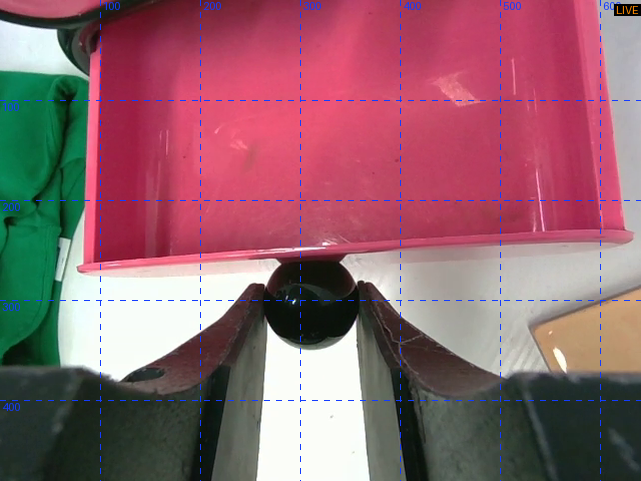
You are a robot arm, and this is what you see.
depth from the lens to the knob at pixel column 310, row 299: 13 centimeters.
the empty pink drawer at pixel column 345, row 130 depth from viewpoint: 16 centimeters.
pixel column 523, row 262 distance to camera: 20 centimeters.
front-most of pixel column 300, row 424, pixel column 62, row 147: Pixel column 300, row 424.
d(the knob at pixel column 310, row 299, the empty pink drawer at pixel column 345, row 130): 7 centimeters.
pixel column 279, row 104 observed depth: 17 centimeters.
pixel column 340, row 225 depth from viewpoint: 16 centimeters.
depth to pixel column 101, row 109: 17 centimeters.
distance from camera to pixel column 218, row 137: 18 centimeters.
